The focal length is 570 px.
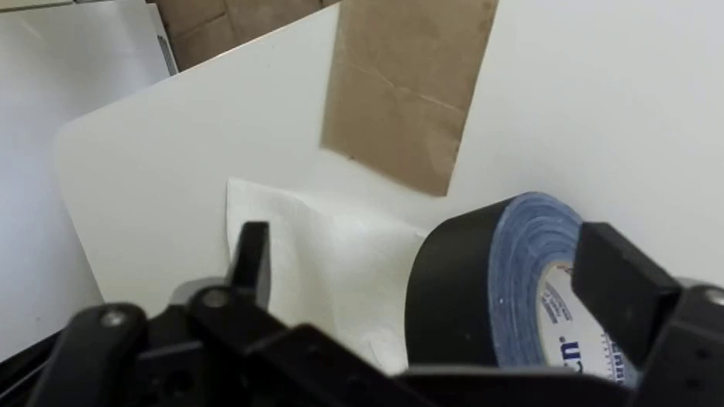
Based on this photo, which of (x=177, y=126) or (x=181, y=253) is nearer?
(x=177, y=126)

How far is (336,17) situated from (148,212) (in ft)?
1.155

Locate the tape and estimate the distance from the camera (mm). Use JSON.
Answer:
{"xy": [452, 291], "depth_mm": 251}

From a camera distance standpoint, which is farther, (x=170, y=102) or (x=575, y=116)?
(x=170, y=102)

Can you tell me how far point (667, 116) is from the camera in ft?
0.999

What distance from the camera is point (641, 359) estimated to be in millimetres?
138

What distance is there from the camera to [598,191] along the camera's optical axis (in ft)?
1.108

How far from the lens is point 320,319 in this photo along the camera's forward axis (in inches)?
19.69

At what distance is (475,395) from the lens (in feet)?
0.307

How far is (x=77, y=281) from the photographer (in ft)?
4.297

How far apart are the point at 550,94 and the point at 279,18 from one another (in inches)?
46.11

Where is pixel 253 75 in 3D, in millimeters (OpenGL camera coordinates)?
(-90, 105, -457)

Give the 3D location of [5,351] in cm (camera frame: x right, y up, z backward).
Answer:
(-76.1, -31.7, -116.9)

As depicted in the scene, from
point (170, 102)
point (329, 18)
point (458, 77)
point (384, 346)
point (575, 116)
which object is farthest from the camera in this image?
point (170, 102)

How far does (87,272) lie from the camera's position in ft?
4.373

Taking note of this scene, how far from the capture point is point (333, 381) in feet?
0.282

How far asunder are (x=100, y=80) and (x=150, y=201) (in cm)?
96.8

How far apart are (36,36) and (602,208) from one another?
1.381 meters
